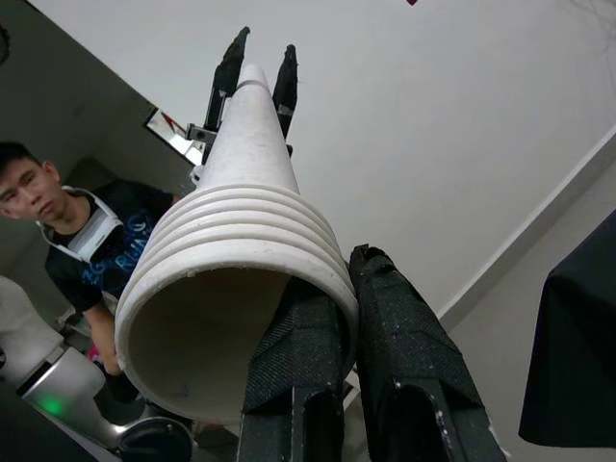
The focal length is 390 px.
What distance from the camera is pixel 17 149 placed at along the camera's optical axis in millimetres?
969

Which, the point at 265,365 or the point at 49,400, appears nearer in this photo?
the point at 265,365

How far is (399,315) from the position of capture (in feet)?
0.218

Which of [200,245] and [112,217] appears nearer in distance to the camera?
[200,245]

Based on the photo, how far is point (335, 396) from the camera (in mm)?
56

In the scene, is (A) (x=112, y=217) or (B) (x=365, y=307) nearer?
(B) (x=365, y=307)

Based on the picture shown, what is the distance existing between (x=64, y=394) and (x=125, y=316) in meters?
0.330

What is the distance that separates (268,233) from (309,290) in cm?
1.3

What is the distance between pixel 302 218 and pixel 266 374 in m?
0.032

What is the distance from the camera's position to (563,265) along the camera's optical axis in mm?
221

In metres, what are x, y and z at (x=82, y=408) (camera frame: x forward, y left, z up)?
(0.328, 0.192, -0.154)

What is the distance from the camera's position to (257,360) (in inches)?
2.49

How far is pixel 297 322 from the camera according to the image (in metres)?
0.064

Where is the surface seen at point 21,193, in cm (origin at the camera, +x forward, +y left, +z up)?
(97.2, 72.3, 8.8)

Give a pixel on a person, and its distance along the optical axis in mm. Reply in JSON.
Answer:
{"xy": [66, 232], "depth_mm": 1124}

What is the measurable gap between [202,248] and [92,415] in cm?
34.7

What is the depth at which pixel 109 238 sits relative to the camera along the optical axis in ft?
3.811

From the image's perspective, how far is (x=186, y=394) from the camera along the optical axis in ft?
0.277
